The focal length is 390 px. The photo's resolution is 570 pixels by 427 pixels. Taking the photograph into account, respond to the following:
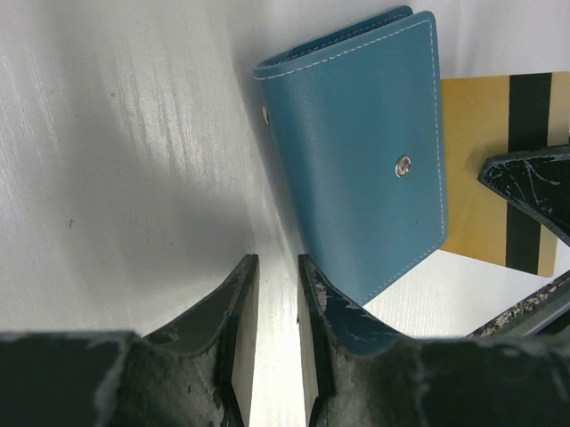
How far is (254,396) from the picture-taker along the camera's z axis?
0.575ft

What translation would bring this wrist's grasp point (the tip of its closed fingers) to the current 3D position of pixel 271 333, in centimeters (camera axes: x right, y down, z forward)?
(-0.3, 3.4, 2.0)

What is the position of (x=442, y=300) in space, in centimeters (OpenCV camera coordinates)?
(9.8, 5.4, 24.0)

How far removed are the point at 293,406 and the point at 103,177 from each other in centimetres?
14.7

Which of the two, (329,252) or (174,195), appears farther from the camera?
(329,252)

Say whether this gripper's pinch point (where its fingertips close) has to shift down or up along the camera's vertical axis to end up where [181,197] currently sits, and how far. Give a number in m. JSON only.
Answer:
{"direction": "up", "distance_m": 0.025}

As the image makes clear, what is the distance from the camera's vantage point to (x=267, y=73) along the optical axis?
0.382 feet

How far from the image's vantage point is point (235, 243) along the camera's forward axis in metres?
0.145

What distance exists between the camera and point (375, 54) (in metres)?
0.129

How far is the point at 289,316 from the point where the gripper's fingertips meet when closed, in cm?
3.5

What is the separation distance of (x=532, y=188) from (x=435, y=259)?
8.7cm

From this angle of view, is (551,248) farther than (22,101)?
Yes

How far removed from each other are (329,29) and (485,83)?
61mm

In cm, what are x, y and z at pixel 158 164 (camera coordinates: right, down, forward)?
(-4.0, -1.6, 12.1)

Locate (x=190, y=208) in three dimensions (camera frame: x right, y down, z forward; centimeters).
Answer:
(-3.2, -0.2, 13.1)

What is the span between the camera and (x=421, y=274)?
218 millimetres

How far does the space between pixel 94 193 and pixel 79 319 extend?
0.138 feet

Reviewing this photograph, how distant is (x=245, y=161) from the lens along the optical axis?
0.137m

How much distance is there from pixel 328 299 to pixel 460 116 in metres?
0.103

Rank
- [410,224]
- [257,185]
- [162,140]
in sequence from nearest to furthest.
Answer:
[162,140] → [257,185] → [410,224]

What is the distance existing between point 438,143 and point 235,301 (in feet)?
0.358

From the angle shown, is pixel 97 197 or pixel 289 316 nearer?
pixel 97 197

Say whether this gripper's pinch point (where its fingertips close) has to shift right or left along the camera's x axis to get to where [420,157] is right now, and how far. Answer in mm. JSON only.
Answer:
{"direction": "right", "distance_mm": 57}

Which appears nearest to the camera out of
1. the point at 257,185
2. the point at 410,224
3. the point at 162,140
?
the point at 162,140

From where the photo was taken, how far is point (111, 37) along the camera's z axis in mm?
103

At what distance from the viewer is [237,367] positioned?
0.080 m

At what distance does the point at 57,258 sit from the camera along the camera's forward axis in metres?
0.113
